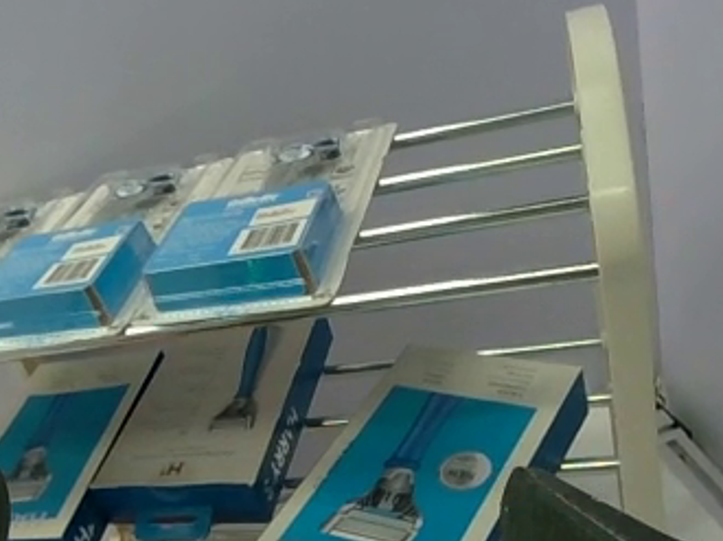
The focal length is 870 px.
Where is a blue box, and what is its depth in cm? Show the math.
Location: (250, 246)
Endpoints: (148, 264), (334, 234)
Size in pixels = √((334 - 148)² + (264 - 234)²) = 188 px
True size ≈ 8.8 cm
Distance = focal length · true size / size in pixels = 870 · 8.8 / 188 = 40.7 cm
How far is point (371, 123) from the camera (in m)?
0.506
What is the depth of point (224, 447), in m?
0.527
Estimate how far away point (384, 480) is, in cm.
46.2
